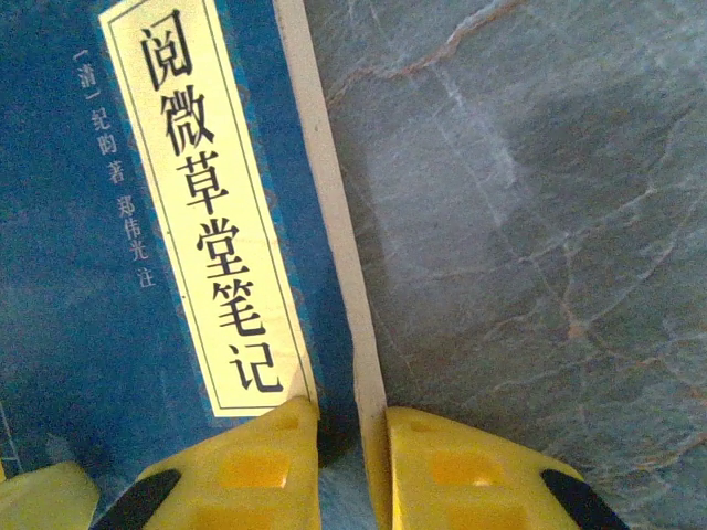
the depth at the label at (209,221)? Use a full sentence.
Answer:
From the lens, the label at (209,221) is about 3.3 inches away.
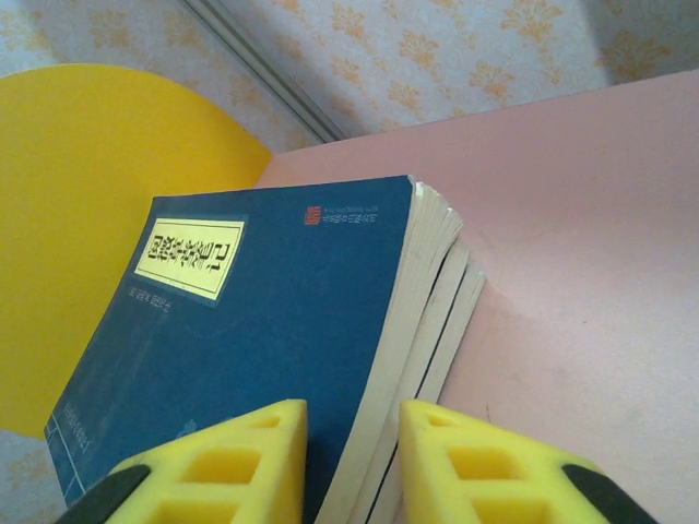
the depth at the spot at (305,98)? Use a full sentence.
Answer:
From the lens, the spot at (305,98) is about 28.6 inches away.
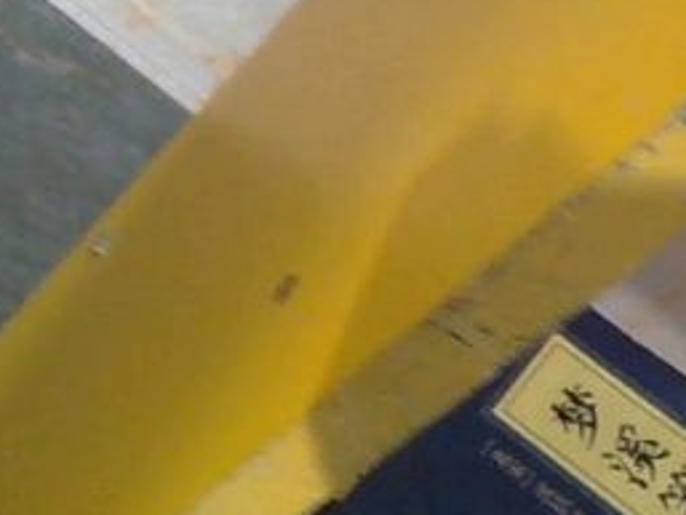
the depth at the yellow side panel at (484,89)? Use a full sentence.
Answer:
From the lens, the yellow side panel at (484,89) is about 5.9 inches away.
